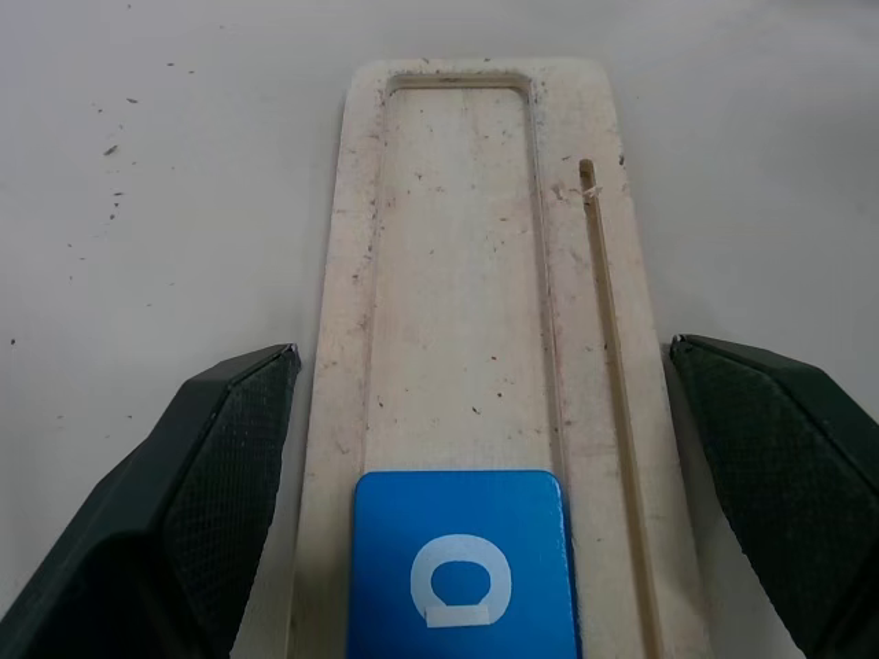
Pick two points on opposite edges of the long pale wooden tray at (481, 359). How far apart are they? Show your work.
Physical size ~ 6.2 cm
Edge pixels: (317, 359), (659, 359)
Size in the image = 659 - 317 = 342 px
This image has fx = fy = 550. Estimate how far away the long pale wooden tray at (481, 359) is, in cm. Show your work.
Distance from the camera = focal length * physical size / size in the image = 550 * 6.2 / 342 = 10.0 cm
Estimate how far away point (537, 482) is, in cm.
8.5
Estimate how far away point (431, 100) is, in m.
0.127
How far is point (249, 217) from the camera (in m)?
0.117
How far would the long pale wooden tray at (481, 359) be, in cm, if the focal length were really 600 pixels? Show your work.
Distance from the camera = focal length * physical size / size in the image = 600 * 6.2 / 342 = 10.9 cm
